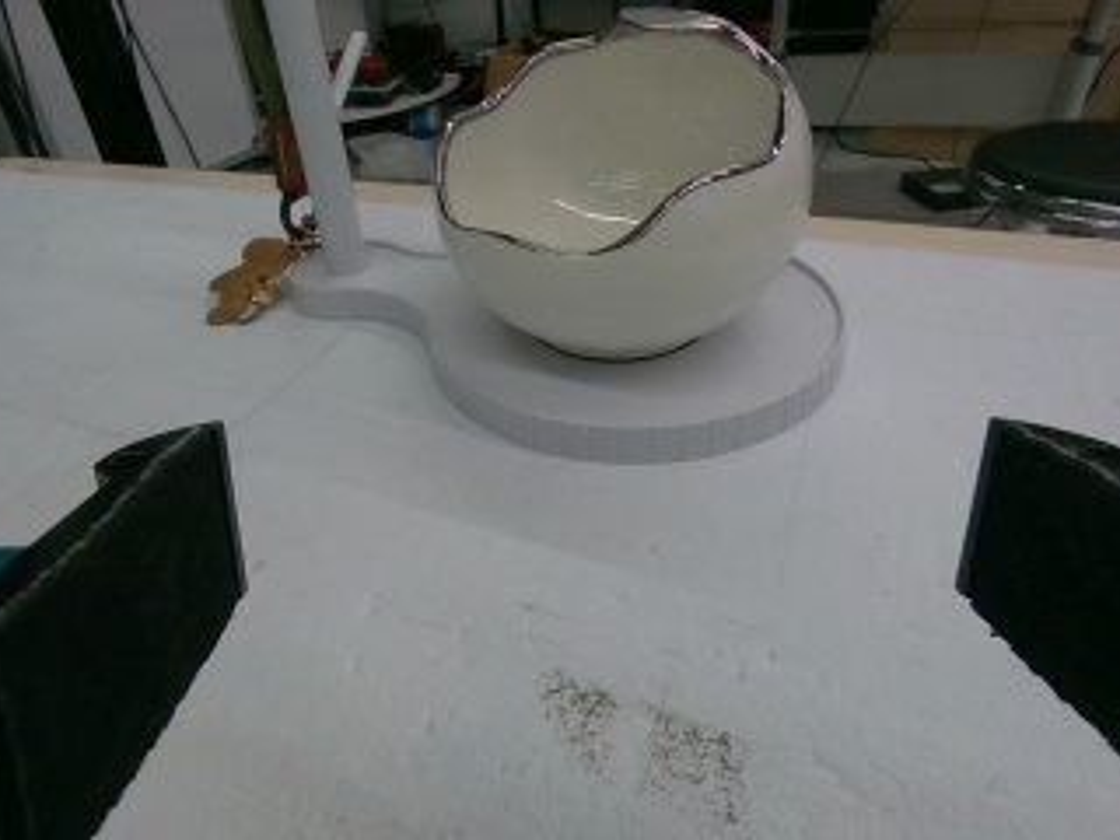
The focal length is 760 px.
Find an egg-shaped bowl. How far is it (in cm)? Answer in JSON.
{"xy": [617, 194], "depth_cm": 30.6}
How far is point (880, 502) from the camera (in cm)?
23.3
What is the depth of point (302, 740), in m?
0.184
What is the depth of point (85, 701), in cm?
6.3
